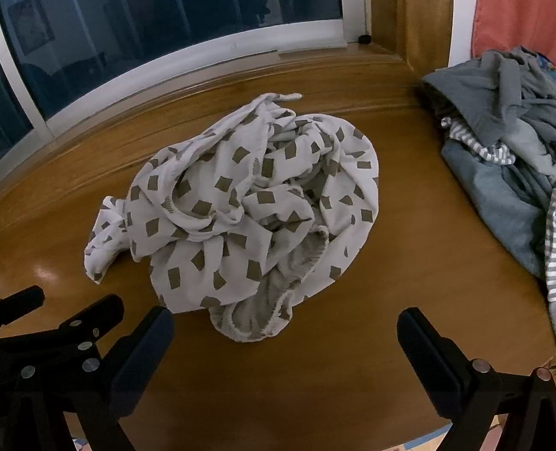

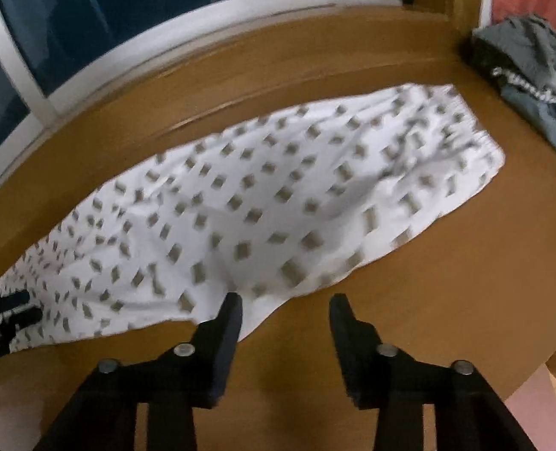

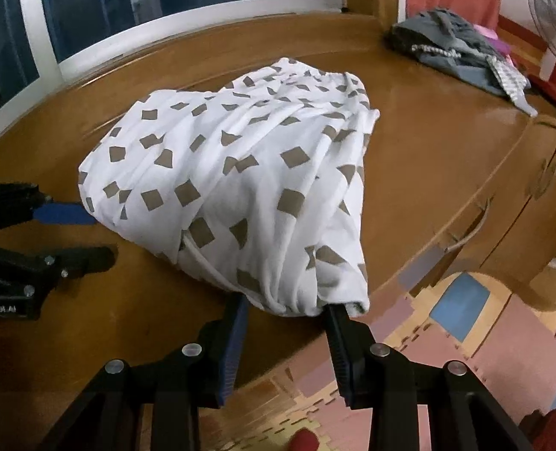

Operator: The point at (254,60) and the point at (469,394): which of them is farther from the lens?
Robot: The point at (254,60).
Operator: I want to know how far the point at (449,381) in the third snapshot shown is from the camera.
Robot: 5.5 centimeters.
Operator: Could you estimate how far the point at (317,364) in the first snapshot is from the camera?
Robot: 18.1 centimeters.
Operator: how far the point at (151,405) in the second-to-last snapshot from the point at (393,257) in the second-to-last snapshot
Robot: 18.6 centimeters.
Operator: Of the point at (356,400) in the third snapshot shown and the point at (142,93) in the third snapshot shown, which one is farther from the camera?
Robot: The point at (142,93) in the third snapshot shown.
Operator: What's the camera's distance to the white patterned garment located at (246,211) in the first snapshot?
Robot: 18.0 centimeters.
